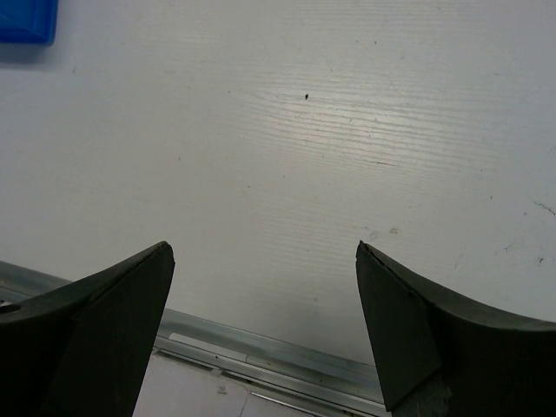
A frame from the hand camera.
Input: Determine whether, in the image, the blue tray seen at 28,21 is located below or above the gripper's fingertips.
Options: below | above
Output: above
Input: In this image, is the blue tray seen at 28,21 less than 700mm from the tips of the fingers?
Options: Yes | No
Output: Yes
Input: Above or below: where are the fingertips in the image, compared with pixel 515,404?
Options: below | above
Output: above
